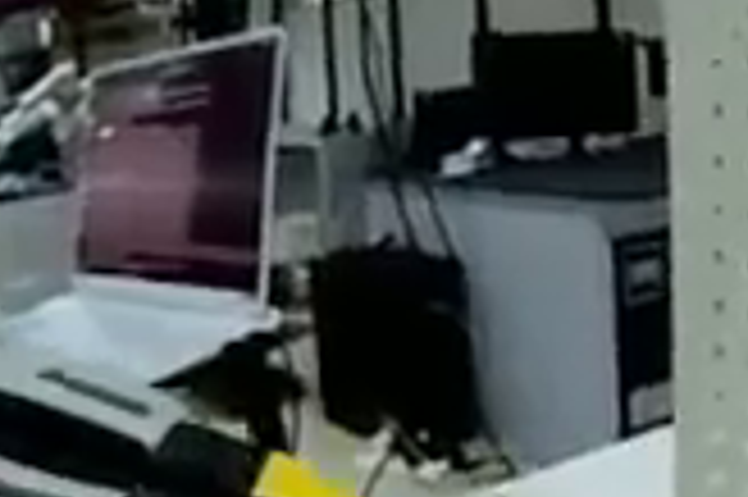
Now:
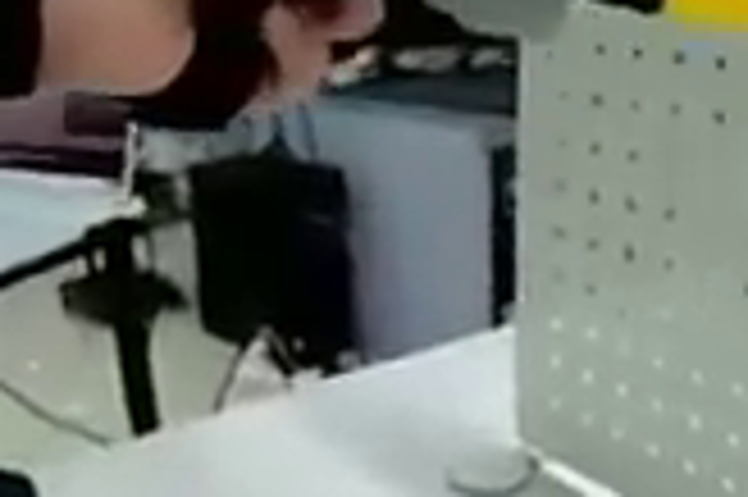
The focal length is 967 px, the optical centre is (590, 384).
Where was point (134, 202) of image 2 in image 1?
[271, 313]
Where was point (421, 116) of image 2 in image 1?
[539, 205]
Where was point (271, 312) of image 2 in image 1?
[395, 404]
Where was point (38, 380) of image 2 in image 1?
hidden
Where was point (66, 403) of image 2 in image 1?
out of view
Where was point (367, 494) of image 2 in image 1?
out of view
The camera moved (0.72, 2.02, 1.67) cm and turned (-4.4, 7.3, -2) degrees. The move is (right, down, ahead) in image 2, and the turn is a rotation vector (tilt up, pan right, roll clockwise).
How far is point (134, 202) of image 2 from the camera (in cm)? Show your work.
Match in image 1: (271, 313)
Lens distortion: too large to triangulate
Depth by eye ≈ 73.5 cm
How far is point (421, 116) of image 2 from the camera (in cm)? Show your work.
Match in image 1: (539, 205)
Lens distortion: too large to triangulate
Depth by eye ≈ 238.8 cm
